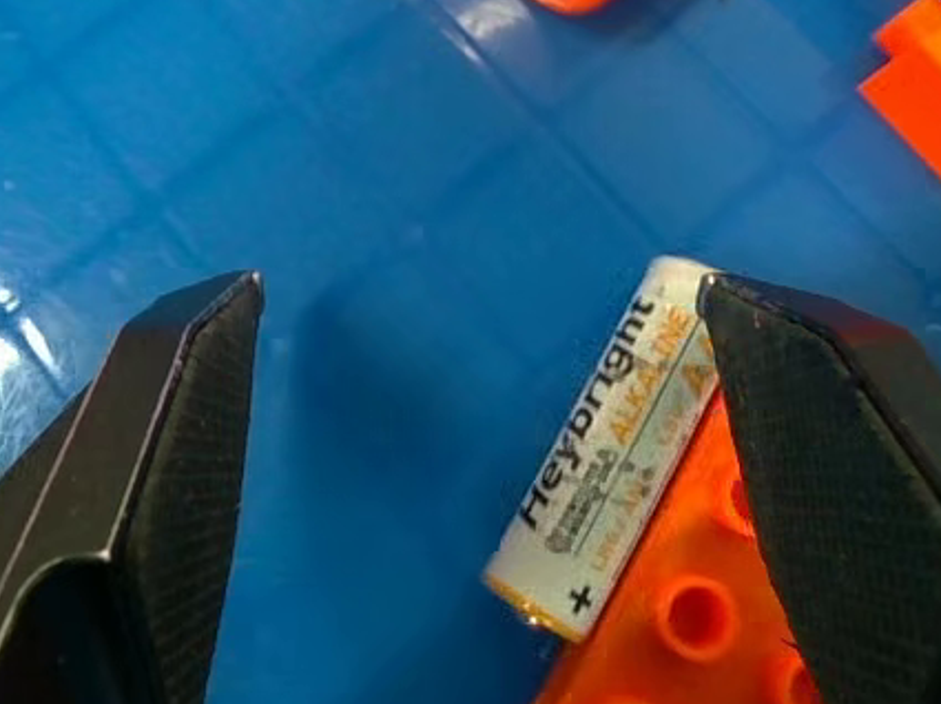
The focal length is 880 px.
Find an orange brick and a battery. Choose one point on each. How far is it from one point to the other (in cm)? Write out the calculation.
Orange brick: pixel (660, 674), depth: about 9.7 cm
Battery: pixel (601, 477), depth: about 10.6 cm
Difference in the image plane: about 2.0 cm
Depth difference = 10.6 - 9.7 = 0.9 cm
Straight-line distance = sqrt(difference in the image plane^2 + depth difference^2) = sqrt(2.0^2 + 0.9^2) = 2.2 cm
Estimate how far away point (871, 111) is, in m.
0.130
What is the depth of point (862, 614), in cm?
7.0
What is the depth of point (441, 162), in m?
0.126
